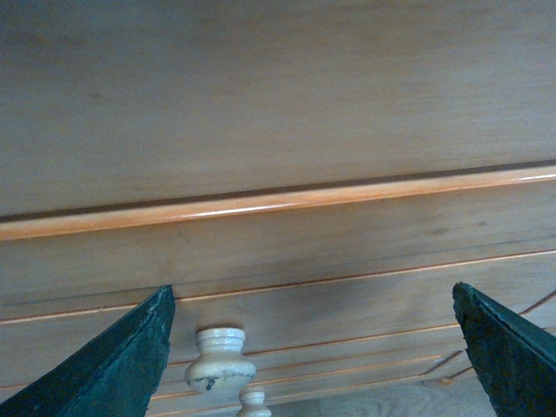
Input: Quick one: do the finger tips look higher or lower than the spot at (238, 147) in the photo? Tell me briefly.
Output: The finger tips are lower in the photo.
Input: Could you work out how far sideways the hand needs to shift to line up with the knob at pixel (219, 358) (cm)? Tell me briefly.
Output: It's 2.7 cm left.
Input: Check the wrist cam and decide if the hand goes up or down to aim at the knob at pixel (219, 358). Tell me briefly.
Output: Direction: down.
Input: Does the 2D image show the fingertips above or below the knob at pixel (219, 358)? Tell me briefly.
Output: The fingertips appear above the knob at pixel (219, 358) in the 2D image.
